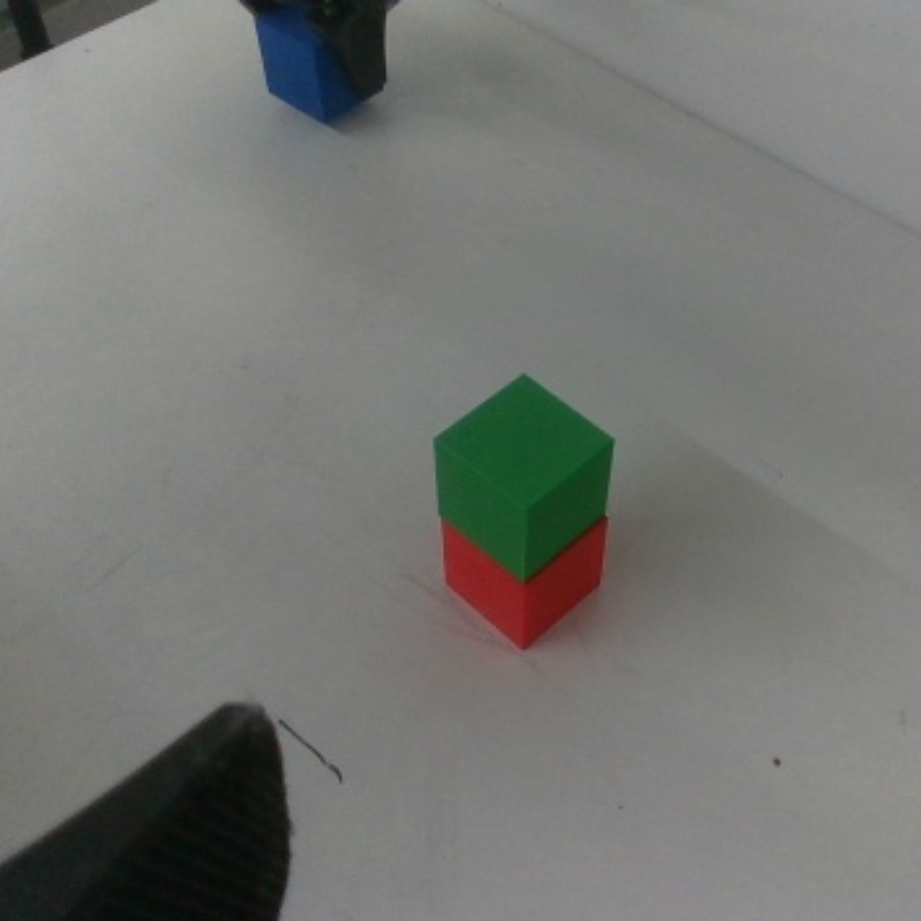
Question: Give the distance from the end effector fingertips to the red cube located at (x=525, y=606). Answer in meters. Digits only.
Answer: 0.374

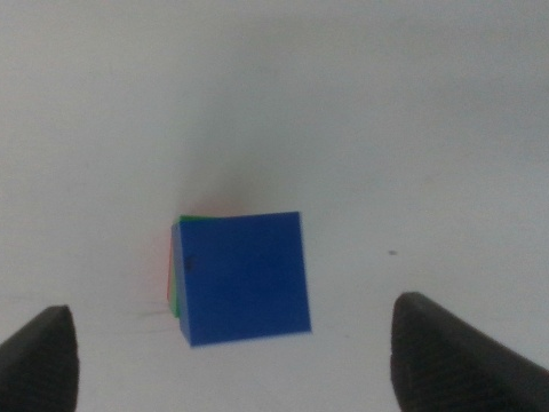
Question: Give the distance from the end effector fingertips to the blue cube located at (x=244, y=278). Answer in meters. Digits only.
Answer: 0.100

